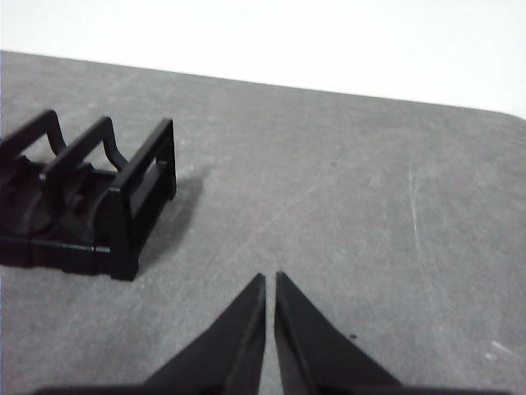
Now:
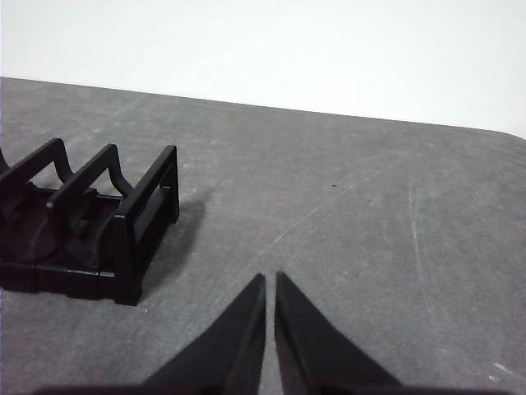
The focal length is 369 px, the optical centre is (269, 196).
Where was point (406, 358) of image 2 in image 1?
[403, 335]
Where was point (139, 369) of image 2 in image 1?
[136, 343]
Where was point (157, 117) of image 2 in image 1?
[153, 92]
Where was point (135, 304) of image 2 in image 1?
[131, 280]
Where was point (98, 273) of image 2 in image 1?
[93, 248]
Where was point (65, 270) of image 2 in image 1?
[60, 245]
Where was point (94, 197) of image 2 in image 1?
[89, 171]
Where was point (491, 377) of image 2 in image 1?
[488, 355]
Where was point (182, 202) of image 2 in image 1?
[178, 179]
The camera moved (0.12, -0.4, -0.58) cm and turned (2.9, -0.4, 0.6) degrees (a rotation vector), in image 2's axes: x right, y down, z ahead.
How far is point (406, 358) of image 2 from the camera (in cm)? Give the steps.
In image 1: (403, 335)
Lens distortion: small
Corrected for the turn = (403, 335) rotated by (-2.9, 0.4, -0.6) degrees = (410, 356)
Disparity in x = 410 - 406 = 4 px, too small to triangulate
Estimated depth: about 25.6 cm
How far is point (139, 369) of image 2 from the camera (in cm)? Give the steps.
In image 1: (136, 343)
Lens distortion: small
Corrected for the turn = (136, 343) rotated by (-2.9, 0.4, -0.6) degrees = (138, 366)
Disparity in y = 366 - 369 = -3 px, too small to triangulate
Estimated depth: about 23.1 cm
